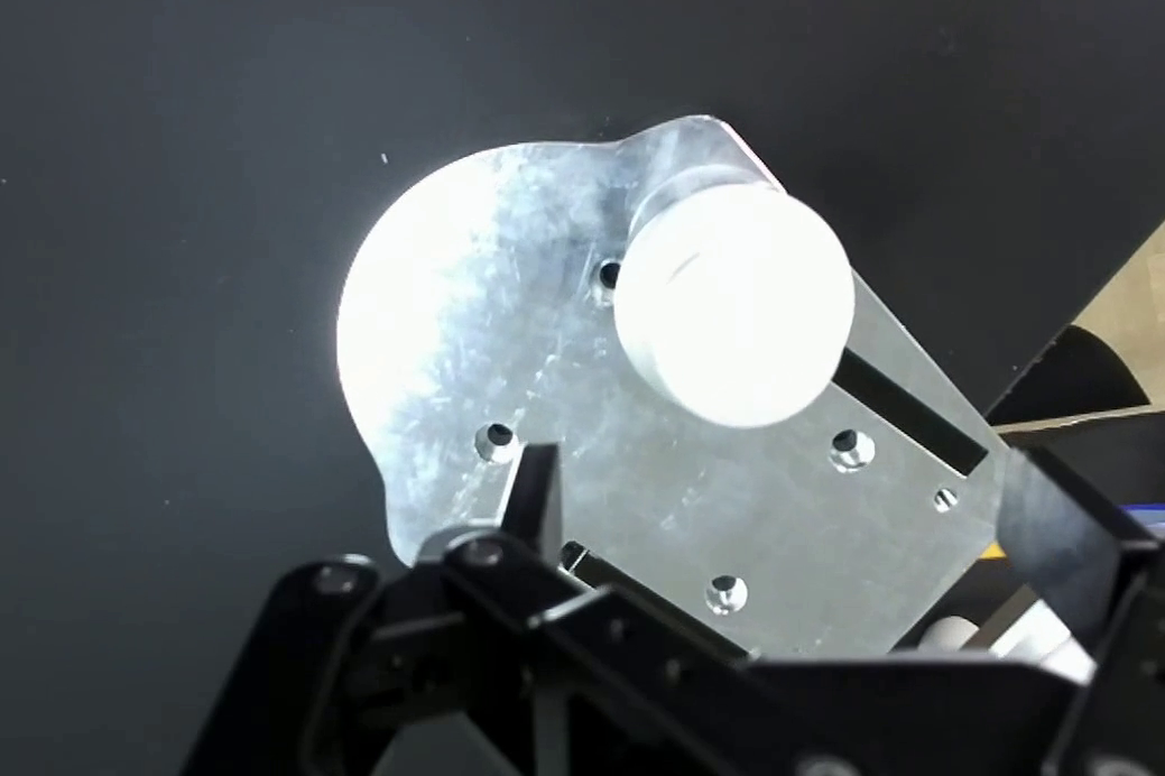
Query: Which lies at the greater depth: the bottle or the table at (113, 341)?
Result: Seen from the camera, of the bottle and the table the further one is the table.
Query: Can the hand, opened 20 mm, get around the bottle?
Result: no
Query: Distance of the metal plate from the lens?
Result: Measured from the camera, the metal plate is 269 mm away.
